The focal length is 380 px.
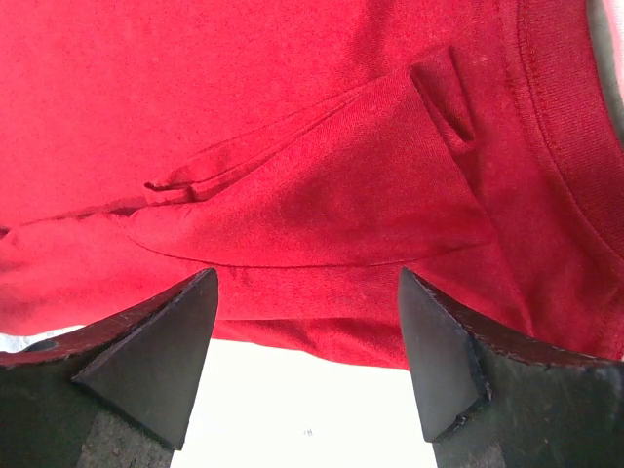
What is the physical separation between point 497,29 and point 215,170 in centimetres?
14.4

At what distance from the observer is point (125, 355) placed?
8.0 centimetres

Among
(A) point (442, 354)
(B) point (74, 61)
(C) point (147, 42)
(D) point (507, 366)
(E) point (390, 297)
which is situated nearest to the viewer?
(D) point (507, 366)

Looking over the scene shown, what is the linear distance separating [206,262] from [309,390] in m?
0.10

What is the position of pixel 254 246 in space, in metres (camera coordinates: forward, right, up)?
(0.184, -0.031, -0.007)

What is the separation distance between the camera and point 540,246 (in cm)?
14.6

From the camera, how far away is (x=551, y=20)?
12.3 centimetres

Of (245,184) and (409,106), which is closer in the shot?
(409,106)

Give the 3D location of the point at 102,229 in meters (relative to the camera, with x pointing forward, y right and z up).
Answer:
(0.249, -0.142, 0.002)

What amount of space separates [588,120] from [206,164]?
17.1 centimetres

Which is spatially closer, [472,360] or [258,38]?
[472,360]

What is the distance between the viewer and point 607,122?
124 mm

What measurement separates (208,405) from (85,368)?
10.04 inches

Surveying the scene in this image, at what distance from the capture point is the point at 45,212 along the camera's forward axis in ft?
1.00

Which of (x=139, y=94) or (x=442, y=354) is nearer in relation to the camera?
(x=442, y=354)

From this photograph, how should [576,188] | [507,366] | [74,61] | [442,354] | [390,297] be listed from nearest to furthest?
[507,366] < [442,354] < [576,188] < [390,297] < [74,61]

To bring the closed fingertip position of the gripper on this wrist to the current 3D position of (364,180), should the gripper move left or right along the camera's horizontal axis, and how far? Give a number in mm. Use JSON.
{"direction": "right", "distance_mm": 23}

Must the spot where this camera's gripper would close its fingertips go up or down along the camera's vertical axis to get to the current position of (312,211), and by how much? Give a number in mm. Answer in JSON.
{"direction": "up", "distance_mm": 28}

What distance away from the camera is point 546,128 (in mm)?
133

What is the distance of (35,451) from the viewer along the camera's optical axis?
0.198 feet

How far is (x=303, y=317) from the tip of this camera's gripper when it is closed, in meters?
0.05

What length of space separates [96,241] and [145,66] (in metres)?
0.12

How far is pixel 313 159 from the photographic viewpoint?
0.16 m

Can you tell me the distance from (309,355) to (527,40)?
0.19m

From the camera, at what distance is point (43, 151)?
27.8 centimetres

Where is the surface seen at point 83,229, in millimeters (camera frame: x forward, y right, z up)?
(262, -163, 2)

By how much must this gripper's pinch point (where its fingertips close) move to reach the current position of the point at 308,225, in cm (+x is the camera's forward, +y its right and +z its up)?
(2.1, 0.0, 2.1)
